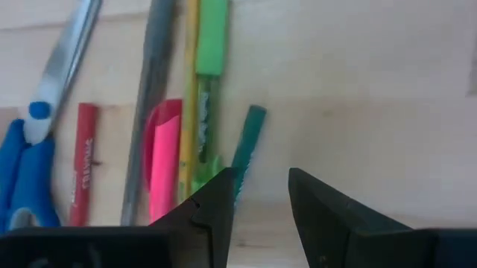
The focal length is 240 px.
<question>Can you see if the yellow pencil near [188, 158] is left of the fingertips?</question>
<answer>yes</answer>
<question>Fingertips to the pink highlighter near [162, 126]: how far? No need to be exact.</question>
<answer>2 inches in a straight line.</answer>
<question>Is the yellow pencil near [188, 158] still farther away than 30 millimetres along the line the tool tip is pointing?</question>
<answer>no</answer>
